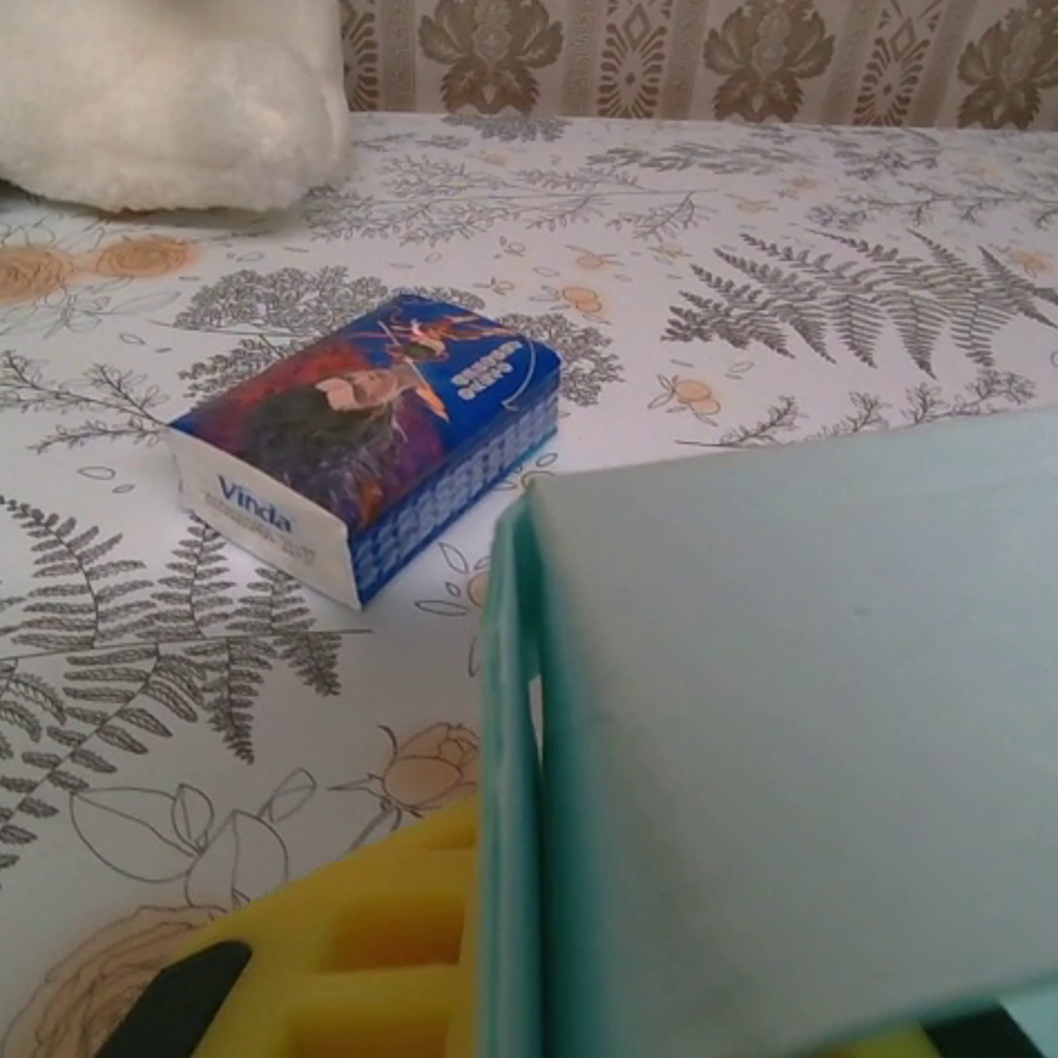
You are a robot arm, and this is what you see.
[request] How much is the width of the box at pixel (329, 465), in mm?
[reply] Approximately 52 millimeters.
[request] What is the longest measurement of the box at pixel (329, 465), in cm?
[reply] Approximately 7.7 centimeters.
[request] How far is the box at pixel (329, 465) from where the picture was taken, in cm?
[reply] Approximately 16.8 centimeters.
